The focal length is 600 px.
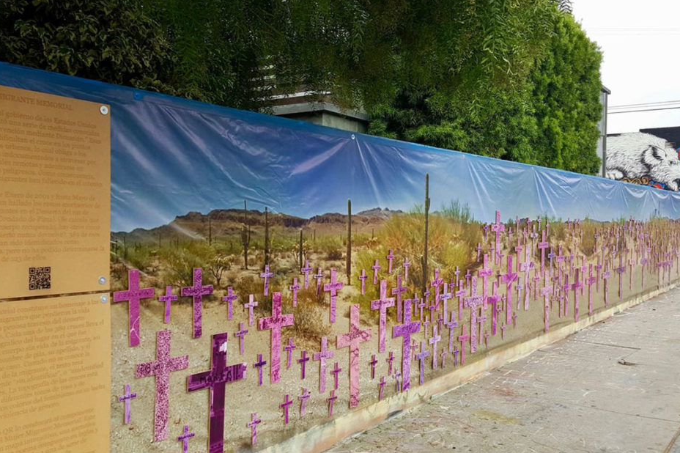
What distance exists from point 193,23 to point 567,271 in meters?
6.76

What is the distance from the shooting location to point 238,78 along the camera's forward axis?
6.21 m

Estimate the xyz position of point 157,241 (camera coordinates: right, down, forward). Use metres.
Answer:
(-0.99, 0.08, 3.26)

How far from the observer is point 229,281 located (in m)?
3.72

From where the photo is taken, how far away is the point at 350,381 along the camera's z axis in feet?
15.5

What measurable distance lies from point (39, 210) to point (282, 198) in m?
1.70

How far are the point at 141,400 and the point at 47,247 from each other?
38.6 inches

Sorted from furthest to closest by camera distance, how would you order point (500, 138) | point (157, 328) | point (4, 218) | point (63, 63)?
point (500, 138), point (63, 63), point (157, 328), point (4, 218)

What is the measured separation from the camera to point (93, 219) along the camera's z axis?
2.93 m

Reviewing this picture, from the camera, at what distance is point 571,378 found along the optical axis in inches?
260

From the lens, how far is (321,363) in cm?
443

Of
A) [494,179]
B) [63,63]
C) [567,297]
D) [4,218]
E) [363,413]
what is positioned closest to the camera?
[4,218]

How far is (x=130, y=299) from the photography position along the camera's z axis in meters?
3.12

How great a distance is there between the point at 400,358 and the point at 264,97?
10.7 ft

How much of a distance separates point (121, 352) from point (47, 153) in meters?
1.06

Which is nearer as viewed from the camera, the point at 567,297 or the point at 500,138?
the point at 567,297

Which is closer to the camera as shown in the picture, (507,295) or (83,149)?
(83,149)

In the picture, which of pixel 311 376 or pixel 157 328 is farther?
pixel 311 376

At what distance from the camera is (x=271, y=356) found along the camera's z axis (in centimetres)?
400

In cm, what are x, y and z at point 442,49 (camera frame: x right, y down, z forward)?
(78, -134, 459)

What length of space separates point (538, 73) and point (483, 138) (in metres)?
3.57

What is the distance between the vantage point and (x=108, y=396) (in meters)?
3.00

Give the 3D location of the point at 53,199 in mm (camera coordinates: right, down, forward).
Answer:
(-1306, -125, 2747)
